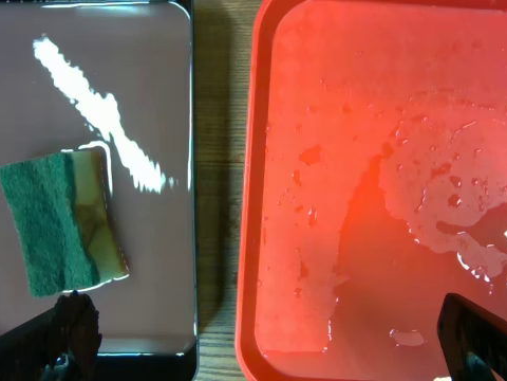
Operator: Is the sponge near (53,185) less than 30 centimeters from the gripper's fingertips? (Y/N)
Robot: Y
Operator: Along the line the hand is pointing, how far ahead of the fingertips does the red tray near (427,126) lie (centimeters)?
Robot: 16.7 centimeters
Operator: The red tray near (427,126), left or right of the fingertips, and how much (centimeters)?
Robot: right 11.2 centimeters
